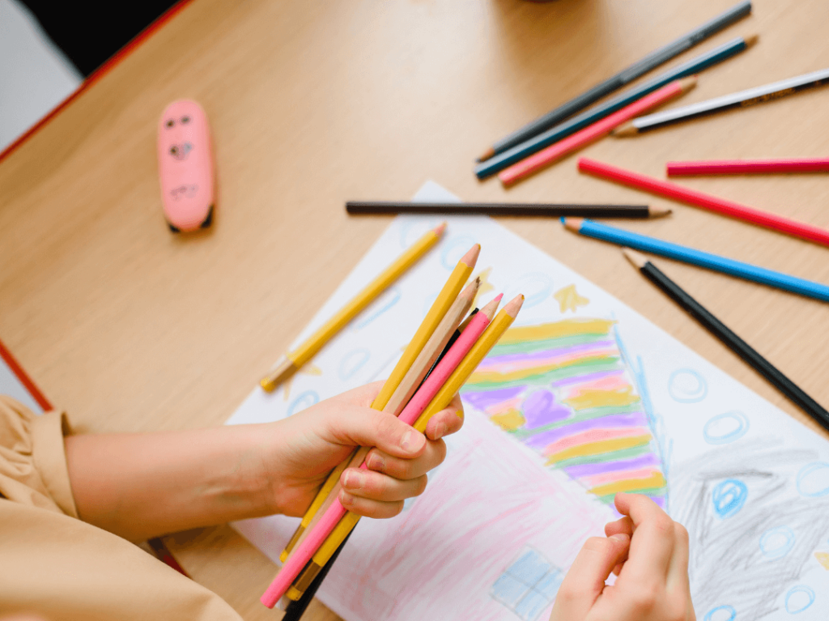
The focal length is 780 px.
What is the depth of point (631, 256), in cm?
42.5
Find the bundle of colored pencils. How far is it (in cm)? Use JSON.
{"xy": [407, 403], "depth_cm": 35.5}
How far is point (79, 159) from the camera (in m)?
0.505
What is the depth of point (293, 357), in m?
0.436
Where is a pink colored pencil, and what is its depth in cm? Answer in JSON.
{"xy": [406, 417], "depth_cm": 35.3}
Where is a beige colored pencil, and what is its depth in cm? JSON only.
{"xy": [402, 392], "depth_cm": 35.0}
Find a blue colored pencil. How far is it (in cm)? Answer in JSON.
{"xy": [612, 107], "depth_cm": 45.2}
